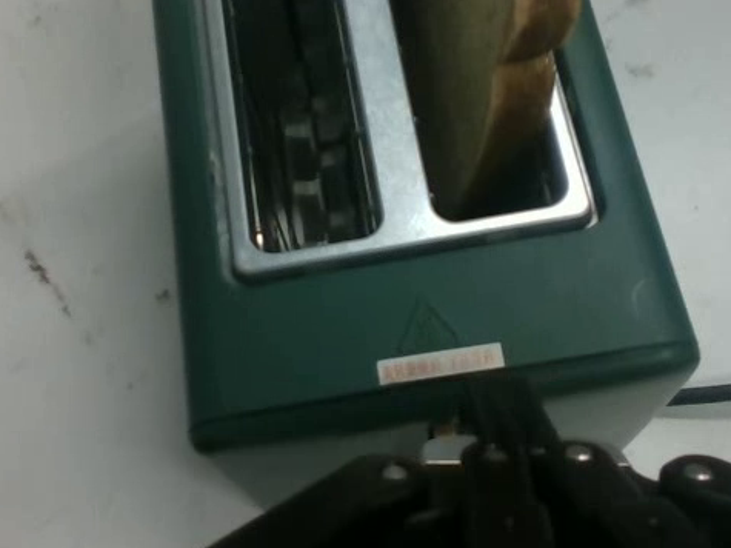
Say the depth of point 91,276. Roughly is fine.
Answer: 17 inches
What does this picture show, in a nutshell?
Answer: It shows a close view from above of a green toaster with bread in one of its slots and a dark robotic gripper near its end.
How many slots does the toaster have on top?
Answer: The toaster has two slots.
Please tell me the depth of the point @ 480,30 as seen from the camera. Roughly is fine.
Answer: 10 inches
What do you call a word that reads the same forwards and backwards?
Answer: A palindrome
Point 565,202 closer than 12 inches to the lens?
Answer: yep
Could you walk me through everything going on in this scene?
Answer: A green toaster with a silver metal top sits on a white, slightly stained surface. A slice of bread sticks up out of the right slot, while the left slot has no bread showing. Dark gripper parts reach in from the bottom edge, and a black cable is visible at the right.
